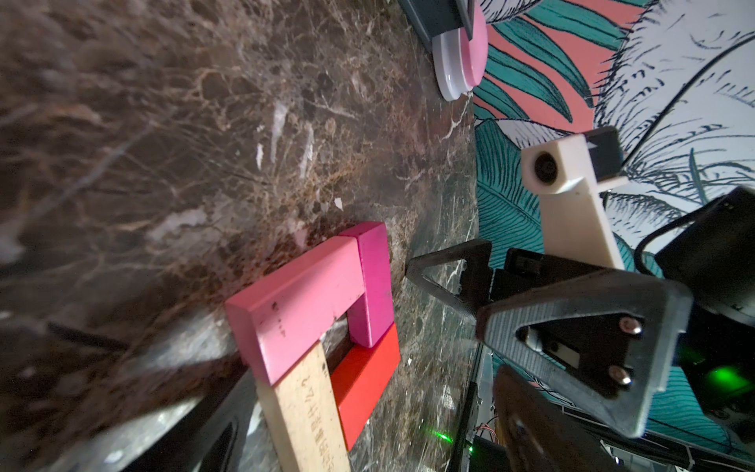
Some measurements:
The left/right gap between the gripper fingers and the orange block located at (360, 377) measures 0.005 m left.
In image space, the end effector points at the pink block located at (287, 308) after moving up.
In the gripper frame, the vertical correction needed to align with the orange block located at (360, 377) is 0.037 m down.
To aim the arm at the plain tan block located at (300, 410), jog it 0.027 m left and 0.016 m down.
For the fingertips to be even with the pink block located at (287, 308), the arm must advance 0.010 m.
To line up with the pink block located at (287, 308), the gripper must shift left.
